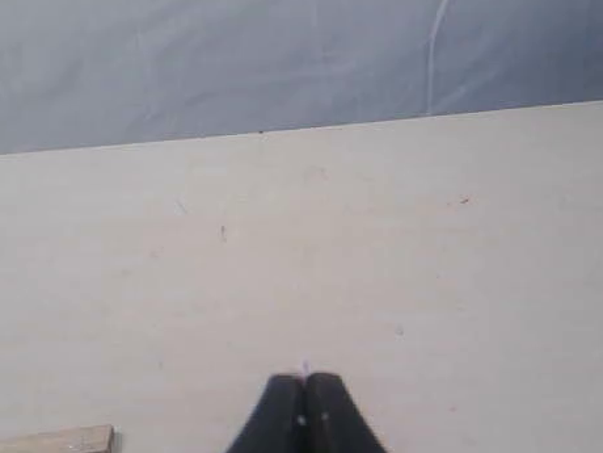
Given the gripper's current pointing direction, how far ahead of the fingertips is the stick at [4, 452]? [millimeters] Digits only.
194
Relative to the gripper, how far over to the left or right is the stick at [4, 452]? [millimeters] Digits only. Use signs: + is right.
-162
